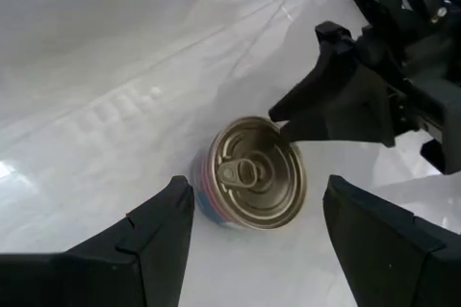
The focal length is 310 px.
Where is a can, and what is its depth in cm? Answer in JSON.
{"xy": [248, 172], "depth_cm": 22.8}
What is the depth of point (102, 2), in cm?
25.5
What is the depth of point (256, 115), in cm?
30.3
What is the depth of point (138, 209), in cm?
7.9
